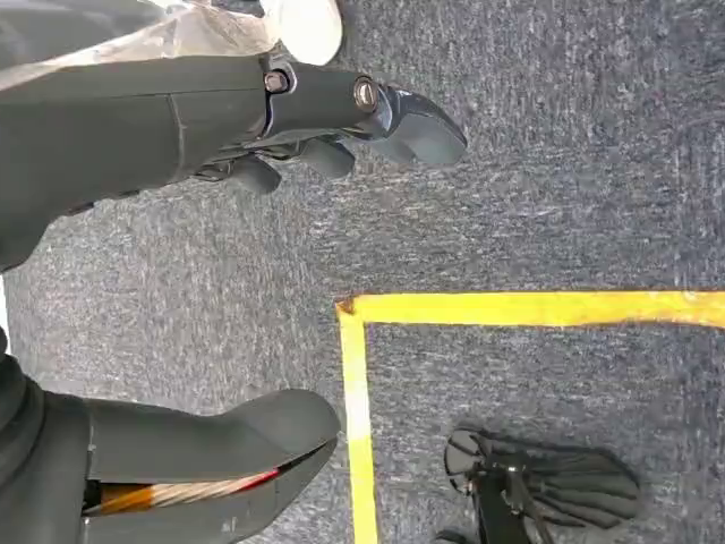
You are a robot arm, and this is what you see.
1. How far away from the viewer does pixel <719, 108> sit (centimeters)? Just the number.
50
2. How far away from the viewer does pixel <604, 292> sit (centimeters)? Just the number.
57
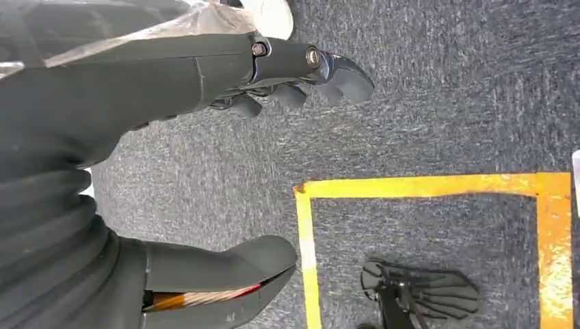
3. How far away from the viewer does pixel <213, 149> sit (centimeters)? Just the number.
85
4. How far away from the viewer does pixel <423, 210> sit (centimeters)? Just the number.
59
